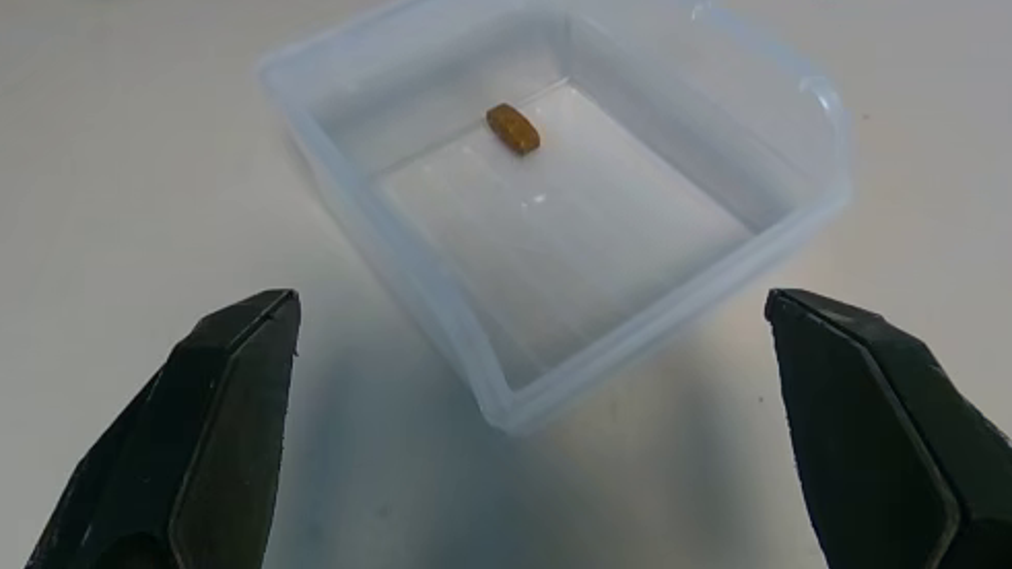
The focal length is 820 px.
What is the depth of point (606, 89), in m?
0.24
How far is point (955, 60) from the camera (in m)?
0.24
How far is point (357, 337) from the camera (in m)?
0.20
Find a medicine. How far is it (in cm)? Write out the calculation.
Pixel: (506, 118)
Edge pixels: (493, 109), (534, 149)
Size in the image = √((534 - 493)² + (149 - 109)²) = 57 px
Actual size ≈ 1.6 cm
Distance from the camera = focal length × actual size / size in the image = 820 × 1.6 / 57 = 23.0 cm
